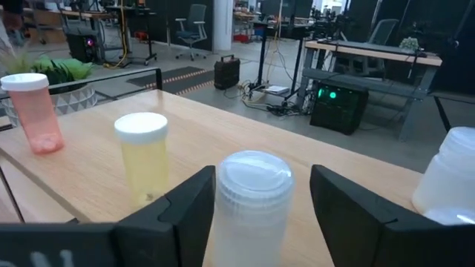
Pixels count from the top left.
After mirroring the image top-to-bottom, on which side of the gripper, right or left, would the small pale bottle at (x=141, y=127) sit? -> left
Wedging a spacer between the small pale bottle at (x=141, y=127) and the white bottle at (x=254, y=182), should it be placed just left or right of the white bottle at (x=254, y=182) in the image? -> left
